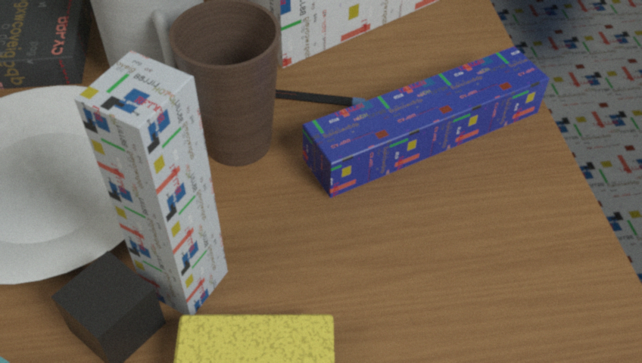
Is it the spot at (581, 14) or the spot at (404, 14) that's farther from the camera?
spot at (581, 14)
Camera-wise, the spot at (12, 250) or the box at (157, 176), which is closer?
box at (157, 176)
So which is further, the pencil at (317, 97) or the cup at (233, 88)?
pencil
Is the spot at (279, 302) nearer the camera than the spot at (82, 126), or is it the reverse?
spot at (279, 302)
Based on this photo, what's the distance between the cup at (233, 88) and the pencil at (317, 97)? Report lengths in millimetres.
128
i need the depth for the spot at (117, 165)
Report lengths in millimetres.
352
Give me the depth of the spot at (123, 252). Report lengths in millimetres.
484
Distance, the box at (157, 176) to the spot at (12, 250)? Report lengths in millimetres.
190
